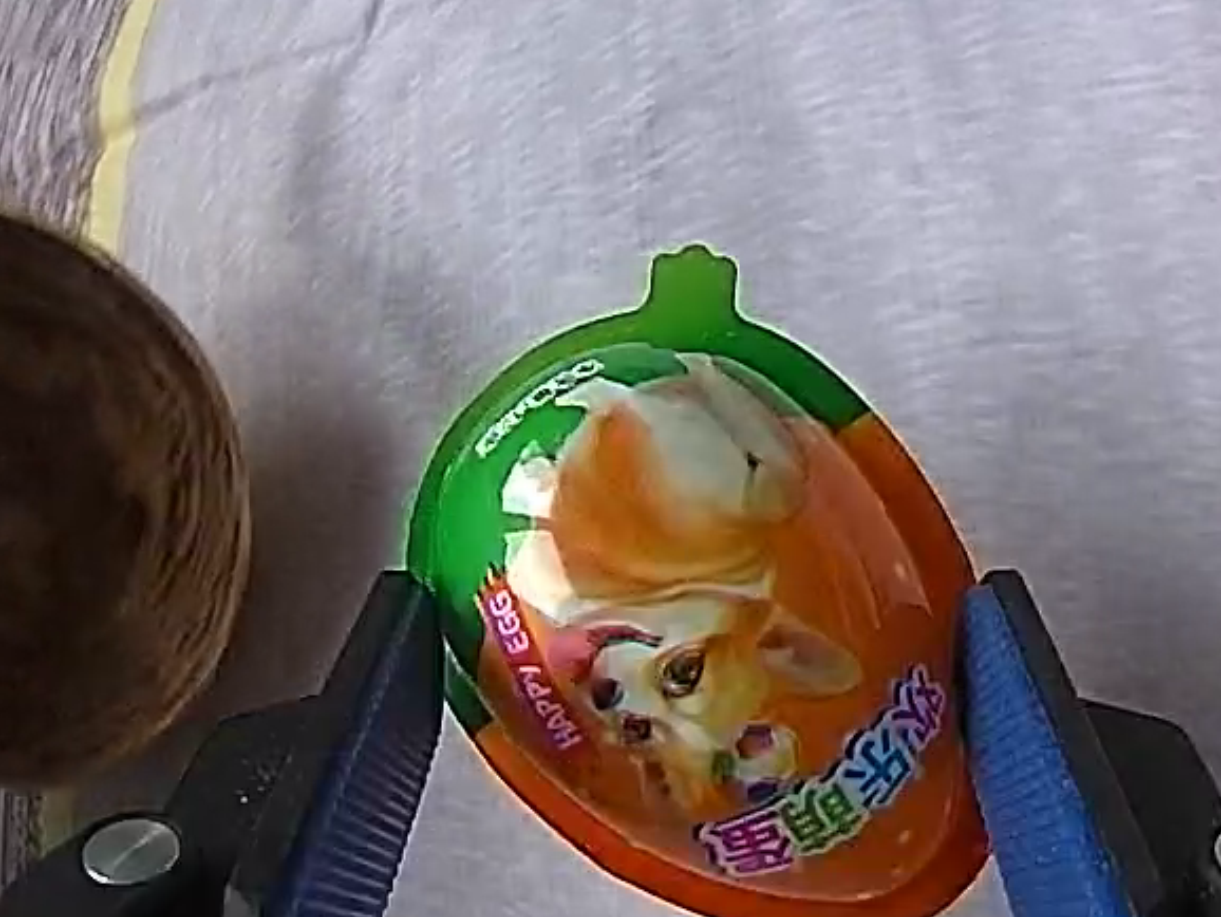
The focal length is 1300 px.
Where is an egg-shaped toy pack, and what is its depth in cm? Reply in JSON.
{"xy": [704, 611], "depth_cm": 11.0}
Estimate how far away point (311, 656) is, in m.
0.198
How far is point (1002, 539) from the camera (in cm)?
16.7
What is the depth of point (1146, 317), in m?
0.171
